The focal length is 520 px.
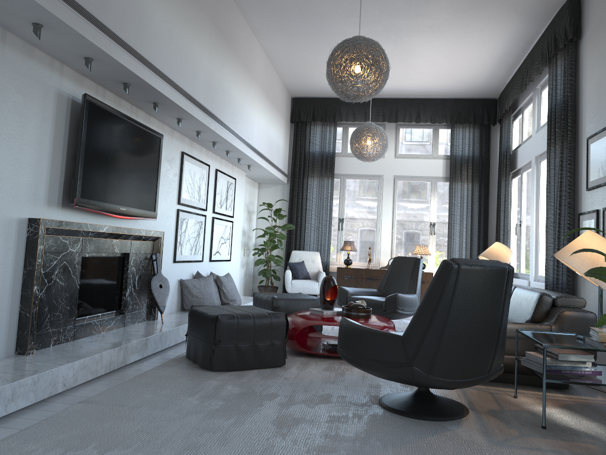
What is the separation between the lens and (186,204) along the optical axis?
17.3 ft

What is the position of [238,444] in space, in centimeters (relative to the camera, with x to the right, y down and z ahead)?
(-27, 98, 217)

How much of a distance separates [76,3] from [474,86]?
6.06 m

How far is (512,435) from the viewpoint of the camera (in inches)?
96.8

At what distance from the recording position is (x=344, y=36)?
19.9 feet

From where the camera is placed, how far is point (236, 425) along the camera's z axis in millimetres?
2387

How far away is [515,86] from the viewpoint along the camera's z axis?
6752 mm

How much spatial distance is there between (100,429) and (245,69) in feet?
14.4

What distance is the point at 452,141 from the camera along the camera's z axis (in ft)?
26.4

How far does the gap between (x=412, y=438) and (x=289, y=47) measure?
513 cm

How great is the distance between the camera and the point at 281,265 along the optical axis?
8.43 meters

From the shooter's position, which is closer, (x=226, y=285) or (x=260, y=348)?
(x=260, y=348)

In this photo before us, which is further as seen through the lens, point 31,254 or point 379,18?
point 379,18

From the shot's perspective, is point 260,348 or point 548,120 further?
point 548,120

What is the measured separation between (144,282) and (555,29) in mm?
4581

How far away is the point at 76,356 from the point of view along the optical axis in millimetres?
2968

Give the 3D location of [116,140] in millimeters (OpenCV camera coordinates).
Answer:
(-1313, -462, 3687)

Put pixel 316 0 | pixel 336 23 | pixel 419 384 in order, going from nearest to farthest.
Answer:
pixel 419 384 < pixel 316 0 < pixel 336 23

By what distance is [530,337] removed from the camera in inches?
113

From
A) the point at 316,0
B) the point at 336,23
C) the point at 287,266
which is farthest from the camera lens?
the point at 287,266

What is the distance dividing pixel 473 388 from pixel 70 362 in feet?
7.81

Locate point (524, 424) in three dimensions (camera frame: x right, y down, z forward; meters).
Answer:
(1.11, 1.09, 2.63)

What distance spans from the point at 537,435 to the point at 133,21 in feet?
10.6
